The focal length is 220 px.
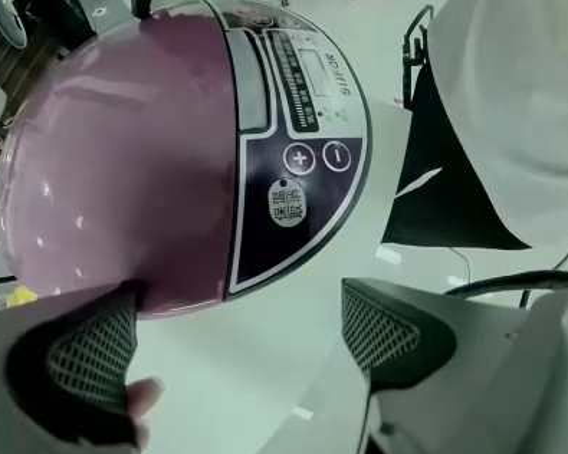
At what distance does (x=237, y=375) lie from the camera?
0.302 metres

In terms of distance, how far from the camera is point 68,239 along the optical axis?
7.2 cm

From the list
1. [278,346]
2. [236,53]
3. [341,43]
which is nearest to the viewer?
[236,53]

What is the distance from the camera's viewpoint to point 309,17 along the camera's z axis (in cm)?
112.6

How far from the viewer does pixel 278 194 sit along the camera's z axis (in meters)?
0.098

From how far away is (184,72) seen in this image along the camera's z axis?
3.55 inches

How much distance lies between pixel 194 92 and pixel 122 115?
3.9 cm

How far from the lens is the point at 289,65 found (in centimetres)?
10.5

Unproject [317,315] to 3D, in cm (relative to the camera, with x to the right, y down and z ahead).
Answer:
(4.7, 12.2, 30.6)

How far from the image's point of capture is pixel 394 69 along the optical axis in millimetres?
1108

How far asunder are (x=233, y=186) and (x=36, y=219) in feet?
0.352

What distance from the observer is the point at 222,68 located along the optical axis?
93 millimetres

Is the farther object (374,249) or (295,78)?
(374,249)

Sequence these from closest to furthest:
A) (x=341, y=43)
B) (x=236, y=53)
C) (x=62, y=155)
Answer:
(x=62, y=155)
(x=236, y=53)
(x=341, y=43)

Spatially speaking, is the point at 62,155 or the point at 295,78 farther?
the point at 295,78

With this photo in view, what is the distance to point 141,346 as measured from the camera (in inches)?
12.08

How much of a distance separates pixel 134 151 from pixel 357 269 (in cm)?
30.2

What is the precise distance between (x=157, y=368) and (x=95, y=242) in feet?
1.149

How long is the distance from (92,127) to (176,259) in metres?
0.077

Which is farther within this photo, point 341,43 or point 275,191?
point 341,43

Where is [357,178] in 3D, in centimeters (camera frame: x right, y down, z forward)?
(3.8, -2.4, 11.0)

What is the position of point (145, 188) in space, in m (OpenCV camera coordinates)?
(-0.057, -0.014, 0.077)

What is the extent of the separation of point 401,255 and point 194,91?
1.244m
